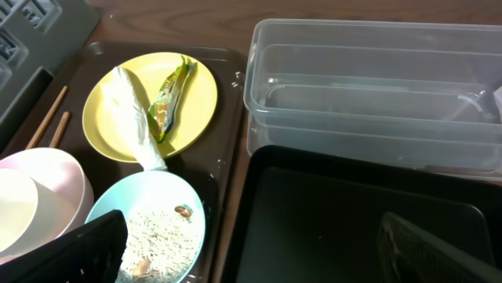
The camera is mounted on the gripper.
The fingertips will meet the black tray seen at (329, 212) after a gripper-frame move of 9.0 centimeters to the right, 12.0 centimeters down and 15.4 centimeters forward.
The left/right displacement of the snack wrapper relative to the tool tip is 10.8 centimeters to the left.
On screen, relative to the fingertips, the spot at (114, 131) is higher.
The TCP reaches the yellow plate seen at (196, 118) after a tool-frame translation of 7.2 centimeters to the left, 4.4 centimeters down and 25.2 centimeters forward.
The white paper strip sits 28.1 centimeters from the gripper's fingertips.
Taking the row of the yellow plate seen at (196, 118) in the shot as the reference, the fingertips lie below it.
